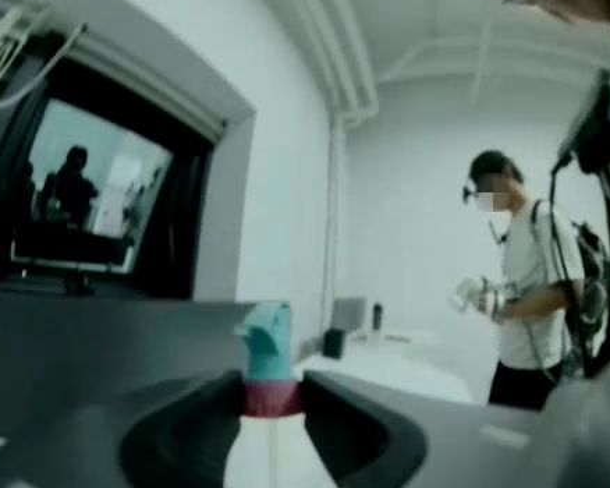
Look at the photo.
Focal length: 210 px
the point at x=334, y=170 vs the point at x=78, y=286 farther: the point at x=334, y=170
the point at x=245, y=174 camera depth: 30.3 inches
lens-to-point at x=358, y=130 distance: 85.7 inches
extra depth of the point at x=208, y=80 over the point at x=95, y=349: 18.1 inches
